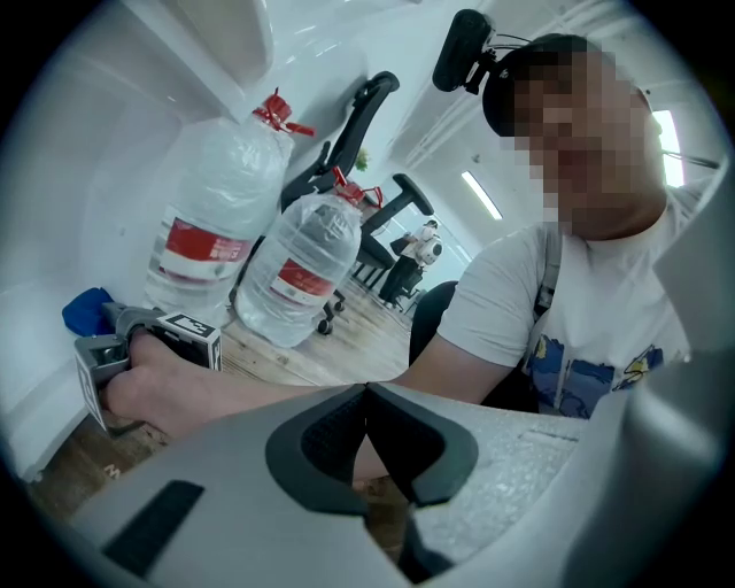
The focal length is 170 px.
- Pixel column 222, row 182 is how far from the camera?
- around 18.7 centimetres
- How far into the scene is pixel column 256, row 190, counting from the camera?
- around 24.1 centimetres
- Who's closer to the camera, pixel column 236, row 231 or pixel column 286, row 326?
- pixel column 236, row 231
- Report the depth value at pixel column 257, row 165.
- around 21.8 centimetres
